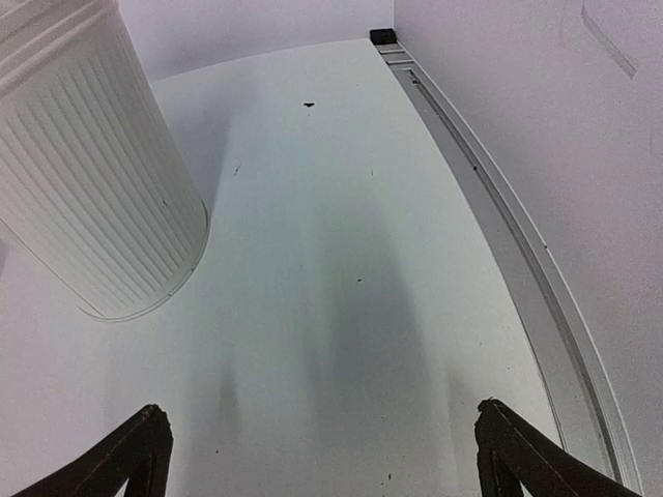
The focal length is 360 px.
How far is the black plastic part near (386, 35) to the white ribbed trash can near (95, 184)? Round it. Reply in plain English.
About 15 inches apart.

